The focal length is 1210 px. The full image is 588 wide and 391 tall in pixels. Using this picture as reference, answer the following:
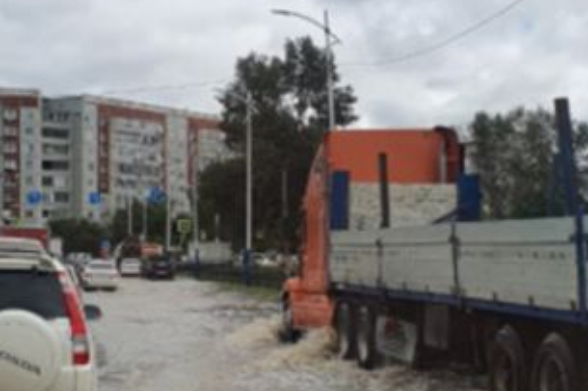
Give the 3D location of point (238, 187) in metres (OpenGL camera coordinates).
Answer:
(-3.15, 0.43, -68.23)

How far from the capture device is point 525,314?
11030 millimetres

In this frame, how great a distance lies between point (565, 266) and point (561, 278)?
13cm

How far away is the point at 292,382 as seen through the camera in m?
15.6

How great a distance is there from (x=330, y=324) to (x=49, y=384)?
11.3 metres

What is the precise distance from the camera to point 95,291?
50.3 meters

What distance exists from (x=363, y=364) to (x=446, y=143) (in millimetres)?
3833

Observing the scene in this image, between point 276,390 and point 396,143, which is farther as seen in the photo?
point 396,143

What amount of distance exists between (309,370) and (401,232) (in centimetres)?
318

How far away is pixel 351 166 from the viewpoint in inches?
739

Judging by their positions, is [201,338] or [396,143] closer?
[396,143]

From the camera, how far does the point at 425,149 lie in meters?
18.7

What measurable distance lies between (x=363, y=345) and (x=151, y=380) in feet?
10.7

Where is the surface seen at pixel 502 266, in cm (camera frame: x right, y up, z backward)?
(198, -68, -1148)

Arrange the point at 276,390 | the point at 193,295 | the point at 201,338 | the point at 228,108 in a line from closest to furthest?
the point at 276,390 → the point at 201,338 → the point at 193,295 → the point at 228,108

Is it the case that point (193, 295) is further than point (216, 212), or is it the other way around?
point (216, 212)

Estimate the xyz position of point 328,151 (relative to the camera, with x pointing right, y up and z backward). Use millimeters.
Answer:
(537, 683, -18732)

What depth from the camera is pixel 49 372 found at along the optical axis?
834cm

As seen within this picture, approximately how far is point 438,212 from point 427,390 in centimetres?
437

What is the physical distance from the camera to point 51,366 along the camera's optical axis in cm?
835

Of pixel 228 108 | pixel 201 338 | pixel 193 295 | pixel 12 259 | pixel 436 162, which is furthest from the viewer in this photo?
pixel 228 108

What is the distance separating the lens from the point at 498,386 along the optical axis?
38.7ft

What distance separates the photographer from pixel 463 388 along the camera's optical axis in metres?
14.5
